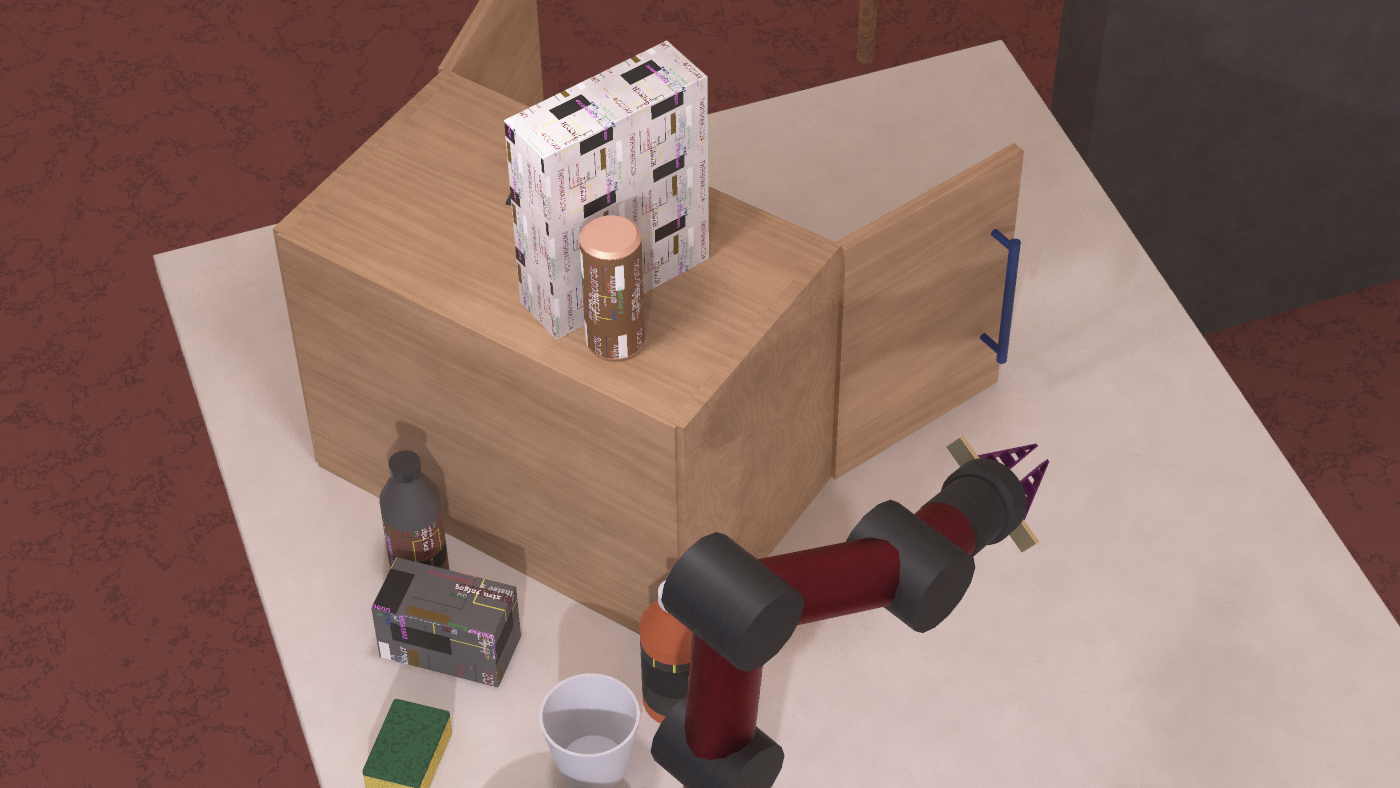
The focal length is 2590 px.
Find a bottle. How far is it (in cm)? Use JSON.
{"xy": [412, 513], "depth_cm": 244.9}
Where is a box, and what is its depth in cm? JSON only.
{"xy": [608, 169], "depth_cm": 220.6}
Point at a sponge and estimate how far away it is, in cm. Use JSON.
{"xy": [408, 746], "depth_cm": 238.3}
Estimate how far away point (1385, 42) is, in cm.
349.6
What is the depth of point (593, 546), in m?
2.448
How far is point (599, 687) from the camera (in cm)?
238.6
